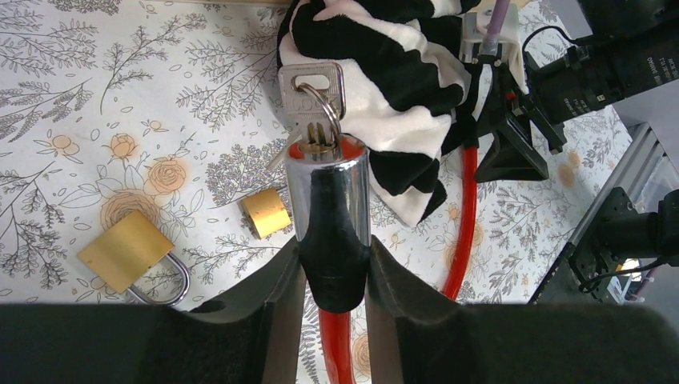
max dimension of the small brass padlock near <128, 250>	3 in
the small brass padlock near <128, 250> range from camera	10 in
